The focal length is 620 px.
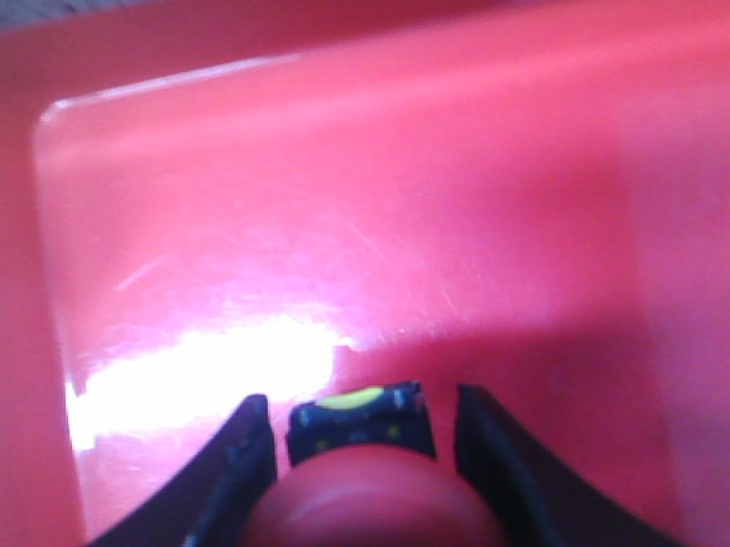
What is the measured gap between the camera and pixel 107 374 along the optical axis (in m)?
0.186

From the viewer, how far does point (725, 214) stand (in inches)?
6.78

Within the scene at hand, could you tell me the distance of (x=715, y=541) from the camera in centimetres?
16.7

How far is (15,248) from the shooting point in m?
0.182

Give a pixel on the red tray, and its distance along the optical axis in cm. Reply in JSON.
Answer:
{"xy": [340, 209], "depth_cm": 18.3}

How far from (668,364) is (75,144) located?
0.184 meters

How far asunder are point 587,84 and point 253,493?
146 millimetres

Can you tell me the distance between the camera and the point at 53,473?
0.179 m

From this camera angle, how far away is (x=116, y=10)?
149mm

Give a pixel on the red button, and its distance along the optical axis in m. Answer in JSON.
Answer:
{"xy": [370, 518], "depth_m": 0.084}

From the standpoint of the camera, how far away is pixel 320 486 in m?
0.086

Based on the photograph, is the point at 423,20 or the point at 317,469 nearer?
the point at 317,469

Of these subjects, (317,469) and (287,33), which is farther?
(287,33)

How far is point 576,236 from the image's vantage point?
0.577ft

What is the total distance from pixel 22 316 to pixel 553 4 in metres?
0.177

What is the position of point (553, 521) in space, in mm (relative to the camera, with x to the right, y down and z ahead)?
(22, 28, 72)

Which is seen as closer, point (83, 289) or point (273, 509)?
point (273, 509)

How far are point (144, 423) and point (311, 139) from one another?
0.319 ft

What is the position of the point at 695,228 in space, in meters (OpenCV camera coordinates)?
(0.091, -0.012, 0.173)
